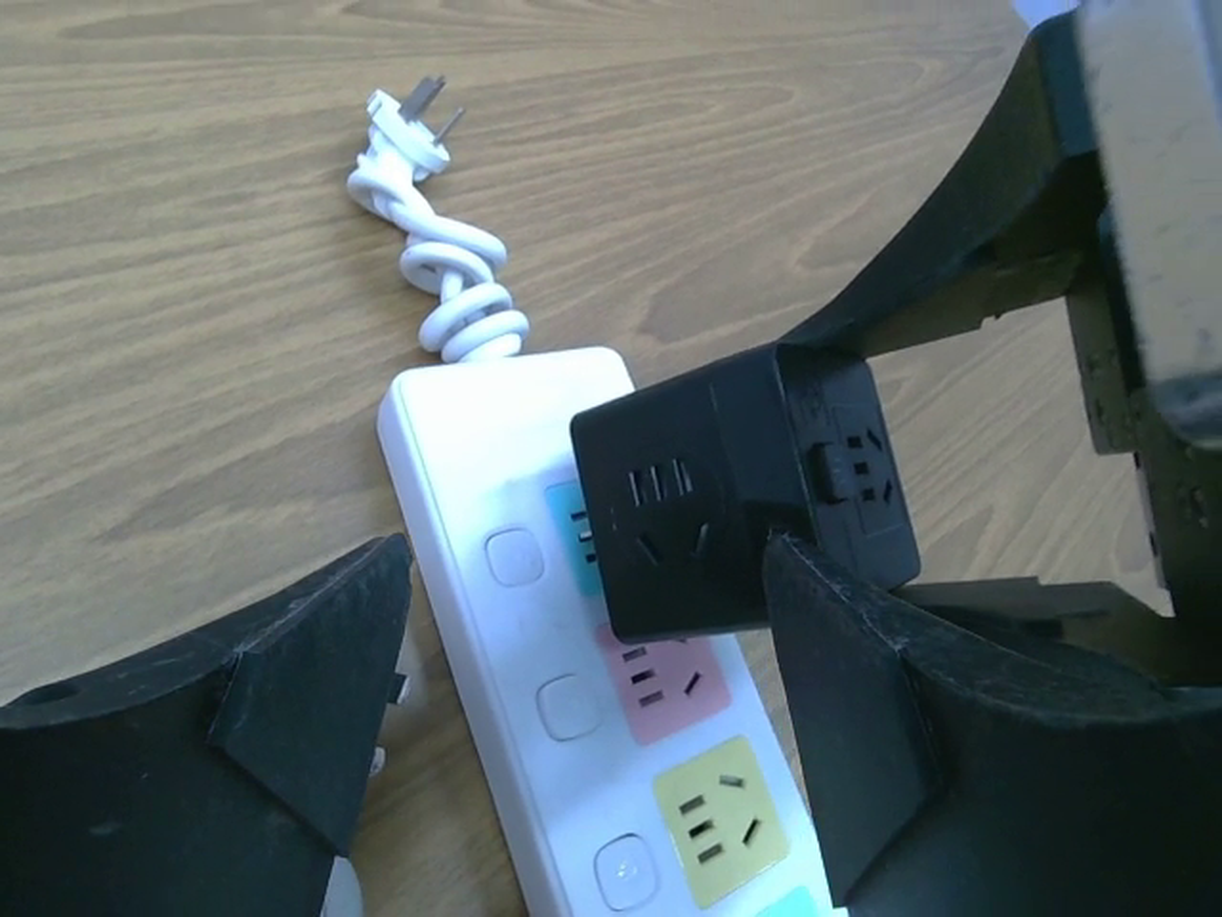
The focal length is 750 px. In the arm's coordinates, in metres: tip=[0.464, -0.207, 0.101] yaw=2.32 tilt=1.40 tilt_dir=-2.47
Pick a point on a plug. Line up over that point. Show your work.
Plug: pixel (739, 449)
Spot straight below the gripper: (506, 626)
Error right in the picture ≈ 0.030 m
Error up in the picture ≈ 0.023 m
Picture right, in the arm's axes = (cos(yaw), sin(yaw)) = (cos(2.32), sin(2.32)) = (-0.681, 0.732)
Picture up, in the arm's axes = (-sin(yaw), cos(yaw)) = (-0.732, -0.681)
Move = error right · picture right + error up · picture up = 0.030 · (-0.681, 0.732) + 0.023 · (-0.732, -0.681) = (-0.037, 0.006) m
Goal = tip + move = (0.464, -0.207) + (-0.037, 0.006) = (0.427, -0.201) m
Distance to move = √((-0.037)² + 0.006²) = 0.037 m
Lined up before moving (within 0.02 m)? 0.037 ≥ 0.02, so no
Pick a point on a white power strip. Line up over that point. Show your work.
White power strip: pixel (646, 797)
Spot straight below the gripper: (506, 626)
Error right in the picture ≈ 0.041 m
Error up in the picture ≈ -0.040 m
Picture right, in the arm's axes = (cos(yaw), sin(yaw)) = (cos(2.32), sin(2.32)) = (-0.681, 0.732)
Picture up, in the arm's axes = (-sin(yaw), cos(yaw)) = (-0.732, -0.681)
Move = error right · picture right + error up · picture up = 0.041 · (-0.681, 0.732) + (-0.040) · (-0.732, -0.681) = (0.001, 0.057) m
Goal = tip + move = (0.464, -0.207) + (0.001, 0.057) = (0.465, -0.150) m
Distance to move = √(0.001² + 0.057²) = 0.057 m
Lined up before moving (within 0.02 m)? 0.057 ≥ 0.02, so no
